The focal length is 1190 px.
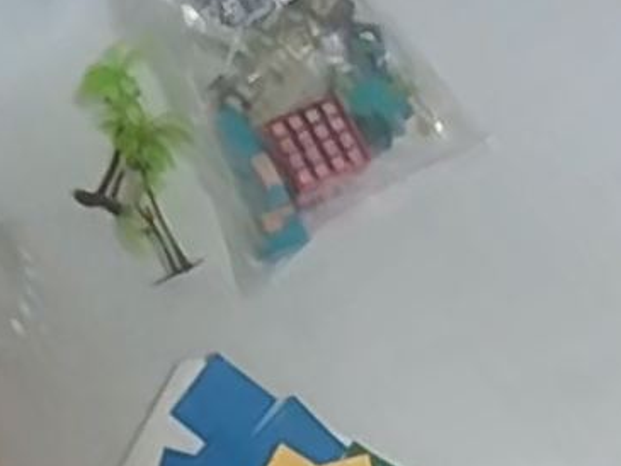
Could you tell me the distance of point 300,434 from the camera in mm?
552

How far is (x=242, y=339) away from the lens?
0.566 m

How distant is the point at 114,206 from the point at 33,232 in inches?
1.61

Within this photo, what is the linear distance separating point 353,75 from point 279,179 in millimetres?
69

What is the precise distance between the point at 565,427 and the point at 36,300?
0.844 feet

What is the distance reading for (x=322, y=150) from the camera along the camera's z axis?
21.90 inches

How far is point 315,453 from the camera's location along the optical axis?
0.551 m

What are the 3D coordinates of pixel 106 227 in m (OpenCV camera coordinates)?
(-0.100, -0.003, 0.580)

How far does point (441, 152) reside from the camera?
22.99 inches

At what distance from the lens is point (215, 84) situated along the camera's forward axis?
1.916 feet

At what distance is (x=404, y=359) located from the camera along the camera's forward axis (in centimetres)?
56.2

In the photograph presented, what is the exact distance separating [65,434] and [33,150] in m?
0.143

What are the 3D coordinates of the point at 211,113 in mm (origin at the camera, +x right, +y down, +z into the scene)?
(-49, -59, 583)

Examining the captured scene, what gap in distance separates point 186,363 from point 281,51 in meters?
0.158

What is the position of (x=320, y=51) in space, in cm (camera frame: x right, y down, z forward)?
(0.5, -9.0, 58.6)

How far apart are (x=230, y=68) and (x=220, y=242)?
0.086 meters

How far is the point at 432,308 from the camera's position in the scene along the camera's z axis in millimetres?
566

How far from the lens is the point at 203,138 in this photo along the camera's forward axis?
1.918ft
